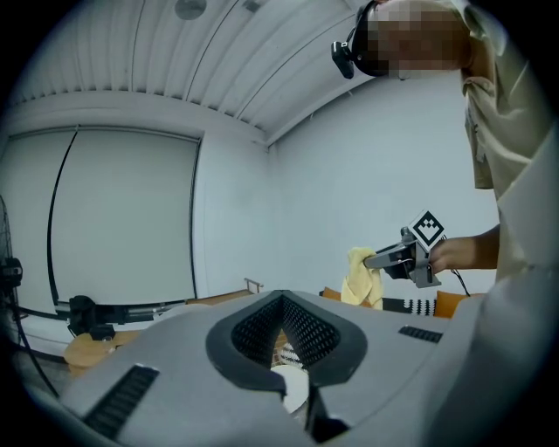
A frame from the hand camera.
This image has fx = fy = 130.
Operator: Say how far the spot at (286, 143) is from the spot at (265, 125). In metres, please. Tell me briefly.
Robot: Somewhere around 0.45 meters.
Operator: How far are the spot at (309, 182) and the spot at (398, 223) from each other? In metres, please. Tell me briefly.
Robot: Straight line: 1.02 meters.
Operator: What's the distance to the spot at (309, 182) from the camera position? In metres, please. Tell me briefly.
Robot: Around 1.51 meters.
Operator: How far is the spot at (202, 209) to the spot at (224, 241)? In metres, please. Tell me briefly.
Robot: Straight line: 0.41 meters.
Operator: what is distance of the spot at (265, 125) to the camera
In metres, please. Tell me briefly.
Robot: Roughly 1.72 meters.
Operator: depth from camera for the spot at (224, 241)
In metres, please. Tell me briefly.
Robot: Somewhere near 1.36 meters.
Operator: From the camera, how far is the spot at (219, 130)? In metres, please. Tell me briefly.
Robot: Maybe 1.41 meters.
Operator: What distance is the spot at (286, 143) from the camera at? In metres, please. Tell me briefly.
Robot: 1.77 meters from the camera.
